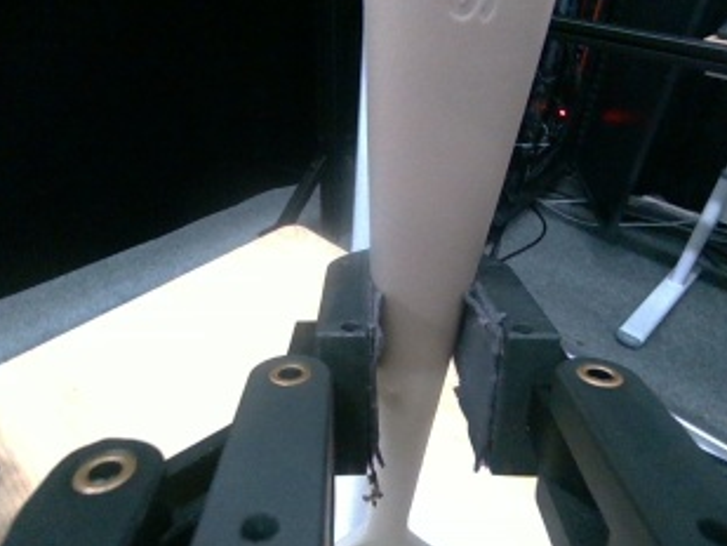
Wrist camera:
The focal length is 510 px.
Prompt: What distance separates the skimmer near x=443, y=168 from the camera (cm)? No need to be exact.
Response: About 7 centimeters

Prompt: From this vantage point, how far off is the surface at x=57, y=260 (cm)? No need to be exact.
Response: About 140 centimeters

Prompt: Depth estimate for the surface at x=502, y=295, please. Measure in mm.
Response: About 86 millimeters

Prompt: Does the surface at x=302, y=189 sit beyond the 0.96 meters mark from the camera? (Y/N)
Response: Y

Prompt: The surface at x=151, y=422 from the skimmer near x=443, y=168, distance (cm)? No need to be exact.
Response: About 45 centimeters

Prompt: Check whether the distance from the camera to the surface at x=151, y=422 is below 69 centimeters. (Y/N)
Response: Y

